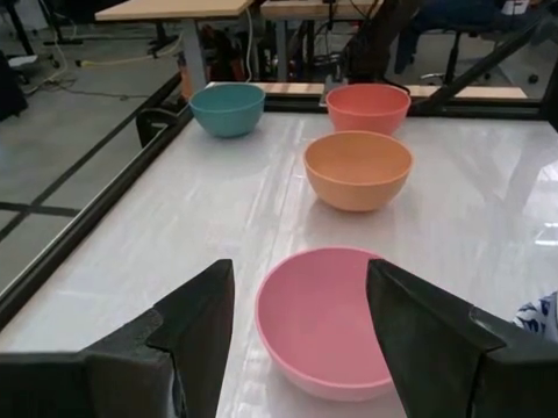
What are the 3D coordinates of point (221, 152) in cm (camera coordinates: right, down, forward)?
(-10.7, -10.4, 69.6)

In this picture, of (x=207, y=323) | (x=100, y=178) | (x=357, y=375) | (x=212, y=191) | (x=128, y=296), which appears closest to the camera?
(x=207, y=323)

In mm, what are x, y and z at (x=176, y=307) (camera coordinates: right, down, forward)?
(-21, 20, 74)

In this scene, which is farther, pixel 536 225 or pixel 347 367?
pixel 536 225

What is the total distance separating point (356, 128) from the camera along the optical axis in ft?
2.178

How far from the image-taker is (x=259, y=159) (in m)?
0.668

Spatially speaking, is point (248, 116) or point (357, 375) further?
point (248, 116)

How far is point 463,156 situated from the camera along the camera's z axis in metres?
0.634

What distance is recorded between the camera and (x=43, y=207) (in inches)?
75.44

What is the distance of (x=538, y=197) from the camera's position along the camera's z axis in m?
0.538

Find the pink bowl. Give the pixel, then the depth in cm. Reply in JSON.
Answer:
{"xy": [329, 316], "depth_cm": 36.3}

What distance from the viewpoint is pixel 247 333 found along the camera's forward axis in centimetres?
39.4

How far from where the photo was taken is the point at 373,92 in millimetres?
731

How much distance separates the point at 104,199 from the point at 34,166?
2101 mm

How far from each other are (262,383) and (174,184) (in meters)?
0.378

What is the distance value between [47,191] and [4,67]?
1.441 metres

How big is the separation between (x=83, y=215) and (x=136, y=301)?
0.192 meters

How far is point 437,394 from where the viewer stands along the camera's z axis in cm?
7.1
